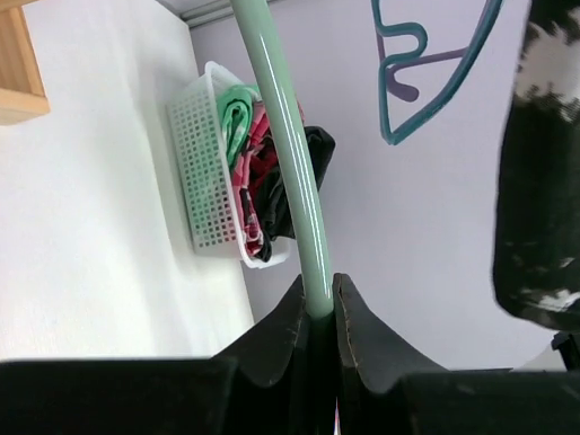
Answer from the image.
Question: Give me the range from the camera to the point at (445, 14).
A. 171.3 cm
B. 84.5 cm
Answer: B.

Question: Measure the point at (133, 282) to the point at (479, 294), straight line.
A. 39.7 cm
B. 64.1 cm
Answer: B.

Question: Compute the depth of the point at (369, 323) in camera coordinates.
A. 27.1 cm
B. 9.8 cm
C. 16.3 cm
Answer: B.

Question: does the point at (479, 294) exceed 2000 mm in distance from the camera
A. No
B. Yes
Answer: A.

